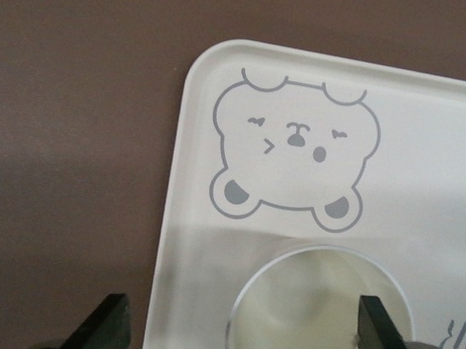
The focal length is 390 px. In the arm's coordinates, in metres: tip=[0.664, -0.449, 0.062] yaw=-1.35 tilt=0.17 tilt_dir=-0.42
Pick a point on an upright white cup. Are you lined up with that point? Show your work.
Upright white cup: pixel (317, 321)
Going straight down, the gripper lands at: (239, 279)
Error right in the image ≈ 0.046 m
Error up in the image ≈ -0.026 m
Image right, in the arm's axes = (cos(yaw), sin(yaw)) = (cos(-1.35), sin(-1.35)) = (0.219, -0.976)
Image up, in the arm's axes = (-sin(yaw), cos(yaw)) = (0.976, 0.219)
Move = error right × image right + error up × image up = 0.046 × (0.219, -0.976) + (-0.026) × (0.976, 0.219) = (-0.015, -0.051) m
Goal = tip + move = (0.664, -0.449) + (-0.015, -0.051) = (0.649, -0.500) m
Distance to move = √((-0.015)² + (-0.051)²) = 0.053 m
Lined up (within 0.02 m)? 0.053 ≥ 0.02, so no
